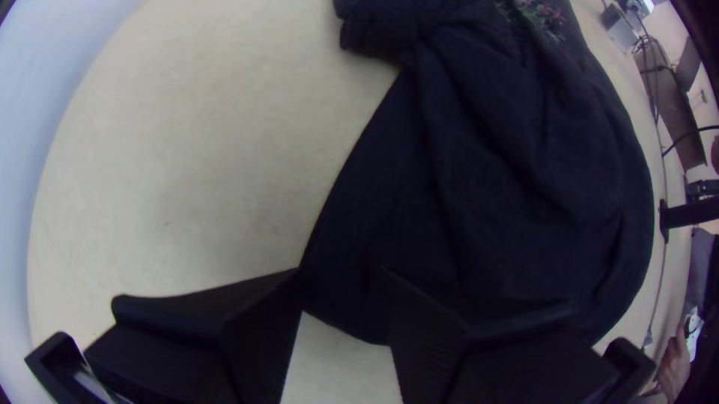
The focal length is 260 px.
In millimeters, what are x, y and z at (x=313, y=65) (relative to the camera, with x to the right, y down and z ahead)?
(-17, -87, 141)

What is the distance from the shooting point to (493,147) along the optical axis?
0.354 ft

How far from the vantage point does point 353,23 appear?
0.111 meters

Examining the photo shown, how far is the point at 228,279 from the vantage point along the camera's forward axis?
12.3 cm

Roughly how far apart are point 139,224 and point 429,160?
175 millimetres

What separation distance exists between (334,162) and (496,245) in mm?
91

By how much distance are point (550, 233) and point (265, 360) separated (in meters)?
0.140

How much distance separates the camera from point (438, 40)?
4.31 inches

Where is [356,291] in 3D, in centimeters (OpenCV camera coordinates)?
(0.7, 4.1, 12.1)

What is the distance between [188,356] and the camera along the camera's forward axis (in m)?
0.033

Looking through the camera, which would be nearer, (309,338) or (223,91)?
(309,338)

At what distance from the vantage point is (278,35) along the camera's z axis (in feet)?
0.478

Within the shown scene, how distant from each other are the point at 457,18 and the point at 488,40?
0.021m

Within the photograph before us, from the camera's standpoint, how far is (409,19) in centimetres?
10.7

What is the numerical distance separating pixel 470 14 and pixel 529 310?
0.142m

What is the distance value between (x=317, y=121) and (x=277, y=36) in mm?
78

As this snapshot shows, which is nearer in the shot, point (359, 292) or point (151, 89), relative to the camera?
point (359, 292)

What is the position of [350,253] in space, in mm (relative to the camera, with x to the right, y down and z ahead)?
(5, 23, 123)

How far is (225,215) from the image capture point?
12.8 centimetres

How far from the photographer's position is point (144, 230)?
0.418 ft
